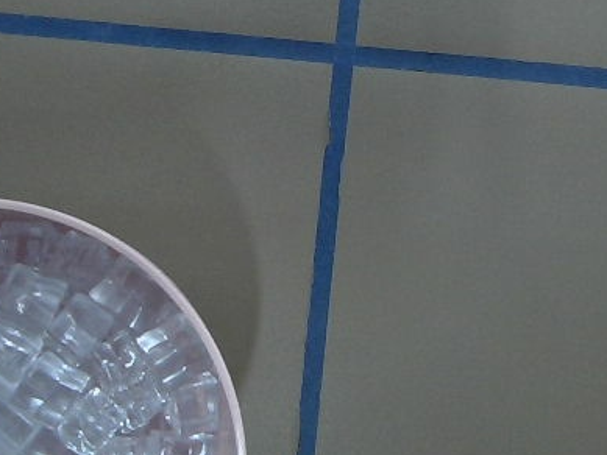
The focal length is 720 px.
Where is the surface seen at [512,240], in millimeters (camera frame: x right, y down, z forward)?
(104, 6, 366)

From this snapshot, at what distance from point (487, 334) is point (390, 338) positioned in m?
0.05

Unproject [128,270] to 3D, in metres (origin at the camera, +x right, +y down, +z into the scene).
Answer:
(-0.074, 0.018, 0.305)

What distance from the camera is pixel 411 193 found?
36.2 centimetres

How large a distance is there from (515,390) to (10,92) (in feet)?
0.96

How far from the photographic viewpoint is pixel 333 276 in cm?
36.5

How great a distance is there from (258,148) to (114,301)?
0.10 m

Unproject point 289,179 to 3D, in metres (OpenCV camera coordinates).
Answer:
(-0.007, -0.024, 0.359)

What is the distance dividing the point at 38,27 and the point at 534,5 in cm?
24.6

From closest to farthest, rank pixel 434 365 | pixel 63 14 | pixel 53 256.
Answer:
pixel 53 256
pixel 63 14
pixel 434 365

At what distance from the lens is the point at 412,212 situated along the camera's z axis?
1.191 feet

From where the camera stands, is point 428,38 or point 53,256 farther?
point 428,38

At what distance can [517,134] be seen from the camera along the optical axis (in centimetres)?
36.1

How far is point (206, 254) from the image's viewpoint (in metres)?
0.36

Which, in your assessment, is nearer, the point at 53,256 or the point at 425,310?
the point at 53,256

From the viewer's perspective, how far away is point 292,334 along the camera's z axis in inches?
14.45

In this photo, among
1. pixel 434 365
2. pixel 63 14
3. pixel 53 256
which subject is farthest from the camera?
pixel 434 365

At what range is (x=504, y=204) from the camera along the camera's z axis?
364 mm

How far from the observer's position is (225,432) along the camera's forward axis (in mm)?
300

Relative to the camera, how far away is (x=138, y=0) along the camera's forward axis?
34.8 centimetres

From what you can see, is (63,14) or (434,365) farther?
(434,365)

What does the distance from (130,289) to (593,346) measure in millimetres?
231
